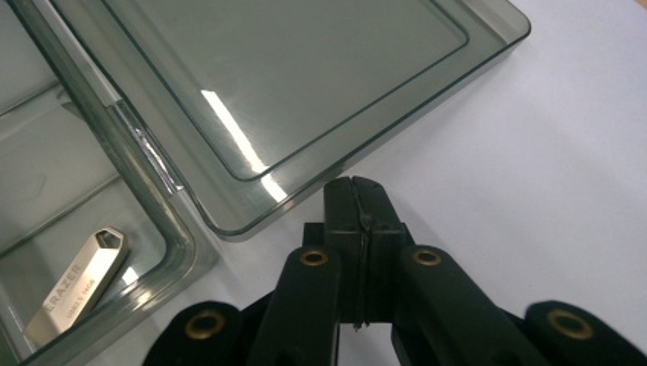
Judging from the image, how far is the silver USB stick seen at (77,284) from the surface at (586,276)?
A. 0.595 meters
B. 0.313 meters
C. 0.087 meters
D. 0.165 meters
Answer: D. 0.165 meters
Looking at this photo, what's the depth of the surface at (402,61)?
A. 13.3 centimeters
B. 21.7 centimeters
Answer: A. 13.3 centimeters
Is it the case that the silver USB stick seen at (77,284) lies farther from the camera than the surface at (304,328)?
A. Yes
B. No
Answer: A. Yes
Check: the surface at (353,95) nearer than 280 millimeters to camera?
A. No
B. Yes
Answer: B. Yes
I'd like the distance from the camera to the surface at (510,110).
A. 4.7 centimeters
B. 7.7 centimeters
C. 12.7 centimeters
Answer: C. 12.7 centimeters
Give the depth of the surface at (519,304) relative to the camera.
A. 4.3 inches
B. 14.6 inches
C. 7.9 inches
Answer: A. 4.3 inches
